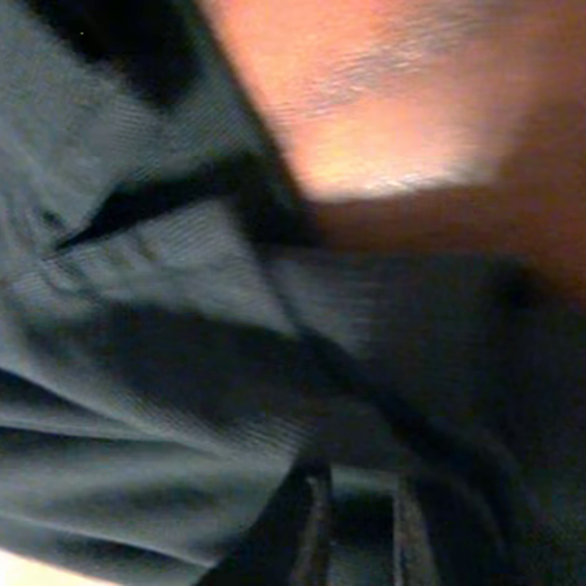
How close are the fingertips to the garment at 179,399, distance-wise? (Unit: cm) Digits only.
4.2
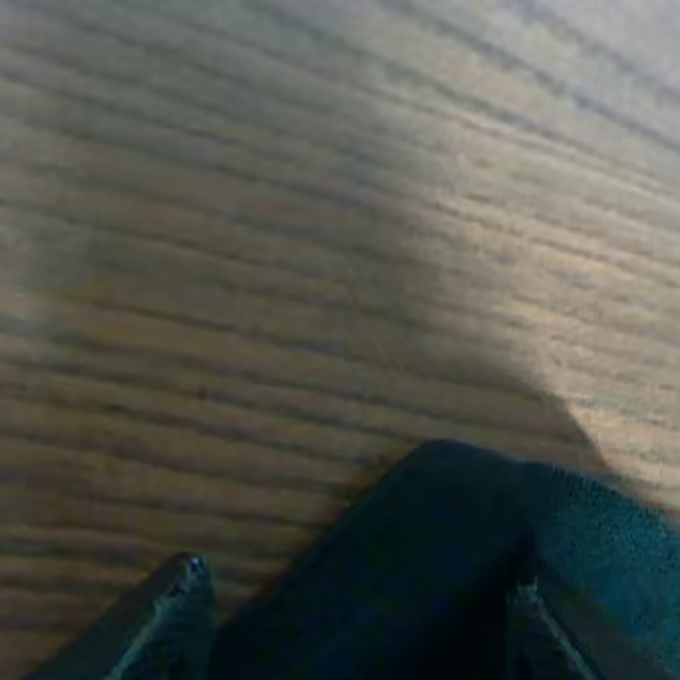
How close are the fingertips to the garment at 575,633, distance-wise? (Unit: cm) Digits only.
3.7
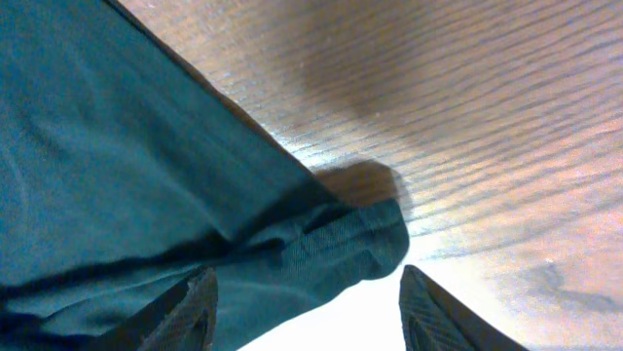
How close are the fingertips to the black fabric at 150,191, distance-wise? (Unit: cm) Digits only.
10.8
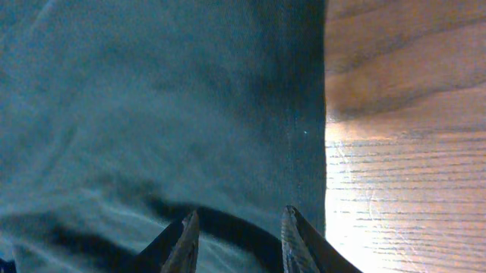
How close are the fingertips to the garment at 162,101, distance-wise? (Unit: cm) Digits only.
10.2
